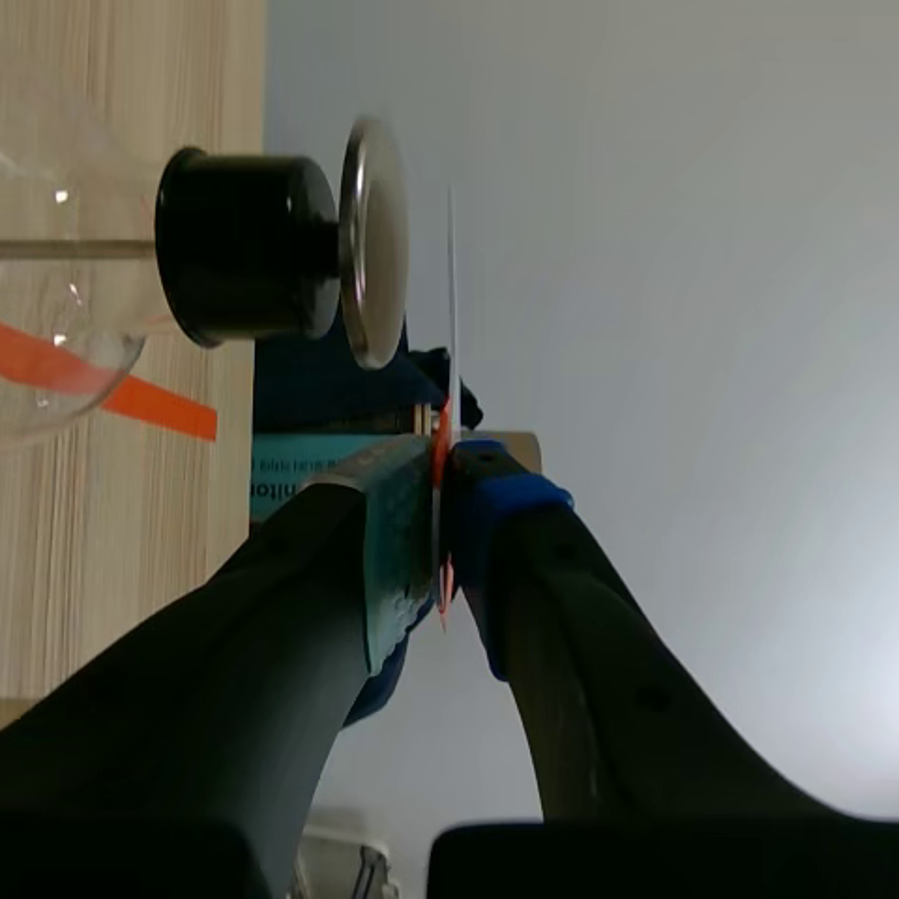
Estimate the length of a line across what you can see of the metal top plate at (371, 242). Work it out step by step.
Actual size ≈ 4.9 cm
Opposite edges: (374, 117), (374, 368)
Size in the image = 368 - 117 = 251 px
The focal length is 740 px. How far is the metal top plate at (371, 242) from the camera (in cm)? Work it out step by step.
Depth = focal length · actual size / size in the image = 740 · 4.9 / 251 = 14.4 cm
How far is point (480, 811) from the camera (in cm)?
201.6
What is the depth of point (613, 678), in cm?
7.0
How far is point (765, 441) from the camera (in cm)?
119.9
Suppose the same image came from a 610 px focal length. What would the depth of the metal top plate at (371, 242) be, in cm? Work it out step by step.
Depth = focal length · actual size / size in the image = 610 · 4.9 / 251 = 11.9 cm
